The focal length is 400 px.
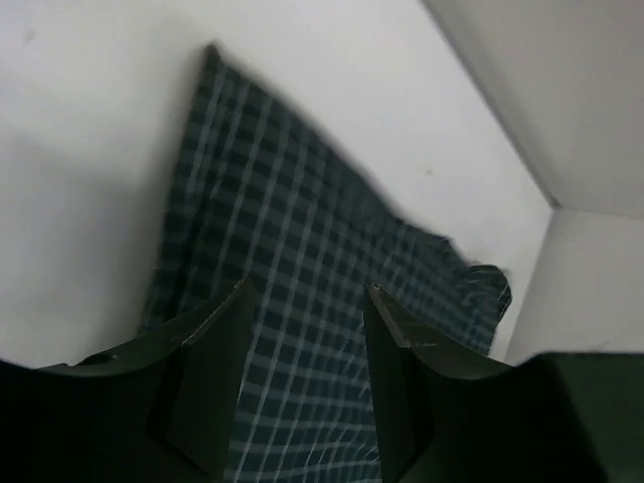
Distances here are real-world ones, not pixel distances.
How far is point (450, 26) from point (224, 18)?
29.9cm

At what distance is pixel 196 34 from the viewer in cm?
26.6

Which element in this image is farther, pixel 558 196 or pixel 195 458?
pixel 558 196

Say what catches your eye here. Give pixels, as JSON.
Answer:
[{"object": "pillowcase", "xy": [292, 221]}]

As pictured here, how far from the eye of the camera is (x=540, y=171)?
75.0 centimetres

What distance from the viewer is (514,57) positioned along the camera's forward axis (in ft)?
1.61

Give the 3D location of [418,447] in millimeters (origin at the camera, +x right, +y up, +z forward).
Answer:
(17, -35, 68)

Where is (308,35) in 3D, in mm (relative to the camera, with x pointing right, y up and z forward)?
(-11, 175, 327)

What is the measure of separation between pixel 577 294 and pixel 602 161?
359mm

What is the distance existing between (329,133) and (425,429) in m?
0.33

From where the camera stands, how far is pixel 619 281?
0.84 meters

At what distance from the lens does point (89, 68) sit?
0.23 m

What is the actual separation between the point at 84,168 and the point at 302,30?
0.20 m

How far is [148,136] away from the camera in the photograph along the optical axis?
259 millimetres

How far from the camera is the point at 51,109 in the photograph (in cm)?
22.0

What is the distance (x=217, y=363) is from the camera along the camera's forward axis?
10.3 cm

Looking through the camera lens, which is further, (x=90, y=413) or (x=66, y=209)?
(x=66, y=209)

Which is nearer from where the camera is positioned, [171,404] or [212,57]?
[171,404]
